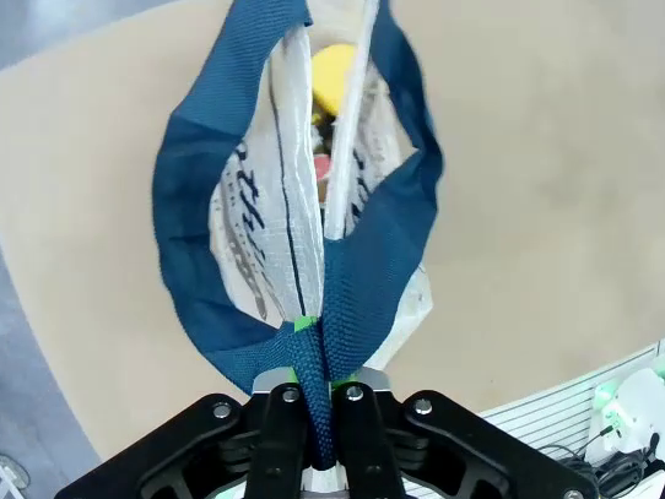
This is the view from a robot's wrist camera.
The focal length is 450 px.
Need depth of the spot at (607, 150) from the camera. Report lengths in centimeters. Answer in a sentence.
The depth of the spot at (607, 150) is 49.1 cm.
What's the z-distance of the spot at (423, 424) from the camera? Report lengths in centimeters. Answer in a sentence.
The range from the camera to the spot at (423, 424) is 10.0 cm.
Give the depth of the spot at (178, 254) relative to the camera. Report lengths in centimeters. Answer in a sentence.
In this image, the depth of the spot at (178, 254) is roughly 14.7 cm.
Tell me the distance from the camera to the spot at (339, 385). Report lengths in centimeters. Answer in a sentence.
The camera's distance to the spot at (339, 385) comes out to 11.7 cm.
Does the spot at (4, 347) lie farther from the camera than the spot at (574, 413)? Return a boolean.
true
How far does the spot at (566, 226) lie from the point of view of this shot? Report lengths in centimeters. Answer in a sentence.
From the look of it, the spot at (566, 226) is 51.6 cm from the camera.
